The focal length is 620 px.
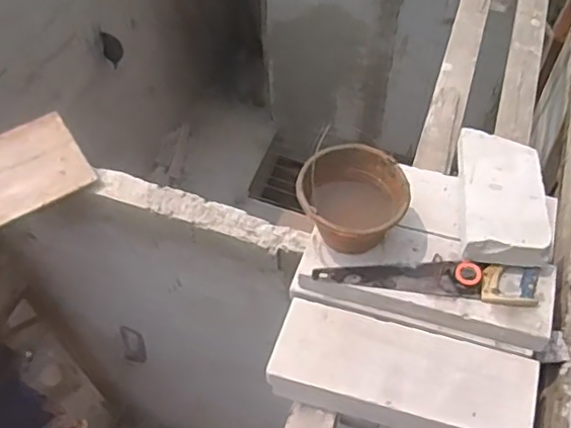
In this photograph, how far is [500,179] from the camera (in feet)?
4.994

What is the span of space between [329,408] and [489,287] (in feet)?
1.595

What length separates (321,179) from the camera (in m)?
1.506

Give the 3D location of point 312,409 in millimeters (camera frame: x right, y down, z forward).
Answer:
(69, 483, 1541)

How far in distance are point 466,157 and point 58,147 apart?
1.324 m

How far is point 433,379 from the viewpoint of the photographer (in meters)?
1.413

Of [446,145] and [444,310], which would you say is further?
[446,145]

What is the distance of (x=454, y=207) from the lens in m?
1.586

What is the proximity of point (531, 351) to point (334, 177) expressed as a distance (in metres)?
0.640

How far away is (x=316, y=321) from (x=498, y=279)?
0.451 metres

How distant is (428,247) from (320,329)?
1.116 feet

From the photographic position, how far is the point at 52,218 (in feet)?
8.674

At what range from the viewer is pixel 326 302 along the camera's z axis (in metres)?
1.519

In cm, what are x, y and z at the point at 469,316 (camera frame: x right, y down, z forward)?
(43.2, 24.1, 141.6)

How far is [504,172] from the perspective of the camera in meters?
1.537

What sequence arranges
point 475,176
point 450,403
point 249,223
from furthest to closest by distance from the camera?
point 249,223 → point 475,176 → point 450,403

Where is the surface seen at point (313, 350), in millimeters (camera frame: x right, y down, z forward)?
(69, 325, 1478)

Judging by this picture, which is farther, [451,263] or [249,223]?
[249,223]

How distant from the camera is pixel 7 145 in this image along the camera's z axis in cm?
210.0

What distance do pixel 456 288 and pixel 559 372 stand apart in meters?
0.391

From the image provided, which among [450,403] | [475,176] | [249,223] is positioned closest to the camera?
[450,403]

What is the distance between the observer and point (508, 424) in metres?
1.349

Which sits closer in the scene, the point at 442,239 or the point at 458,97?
the point at 442,239
